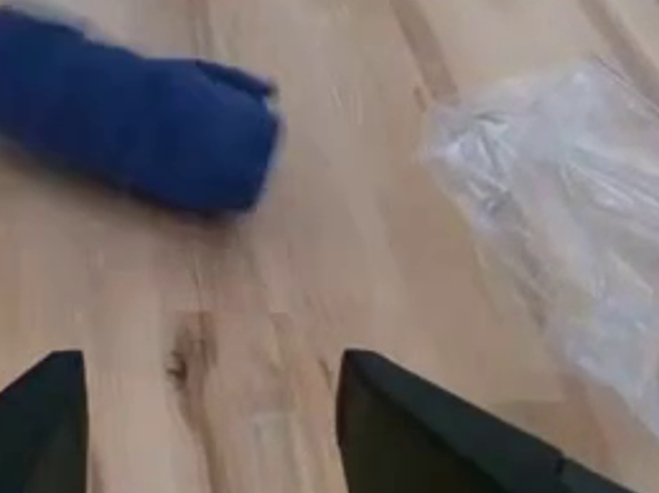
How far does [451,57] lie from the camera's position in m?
0.40

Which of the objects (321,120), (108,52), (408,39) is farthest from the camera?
(408,39)

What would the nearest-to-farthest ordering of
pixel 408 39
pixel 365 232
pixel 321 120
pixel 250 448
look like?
pixel 250 448 → pixel 365 232 → pixel 321 120 → pixel 408 39

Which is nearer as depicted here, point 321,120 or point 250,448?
point 250,448

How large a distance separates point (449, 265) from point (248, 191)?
79mm

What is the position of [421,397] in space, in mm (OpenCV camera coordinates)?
(9, 16, 93)

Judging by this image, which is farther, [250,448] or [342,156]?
[342,156]

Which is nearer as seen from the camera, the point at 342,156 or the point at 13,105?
the point at 13,105

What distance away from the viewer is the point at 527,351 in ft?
0.96

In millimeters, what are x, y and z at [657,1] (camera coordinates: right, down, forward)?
(171, -132, 493)

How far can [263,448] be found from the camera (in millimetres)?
235

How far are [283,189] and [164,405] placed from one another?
0.10 m

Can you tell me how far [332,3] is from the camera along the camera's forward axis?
40.2cm

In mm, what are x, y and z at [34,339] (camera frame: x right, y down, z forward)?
(-86, 27, 232)

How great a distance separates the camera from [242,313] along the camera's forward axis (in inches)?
10.41

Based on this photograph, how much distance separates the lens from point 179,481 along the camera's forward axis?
21.9 centimetres

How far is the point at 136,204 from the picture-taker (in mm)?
280

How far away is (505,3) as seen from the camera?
447 millimetres

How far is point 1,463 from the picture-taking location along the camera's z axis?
6.8cm

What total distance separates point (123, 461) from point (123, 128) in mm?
104

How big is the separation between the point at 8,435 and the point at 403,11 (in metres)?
0.37

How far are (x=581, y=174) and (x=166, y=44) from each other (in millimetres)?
179
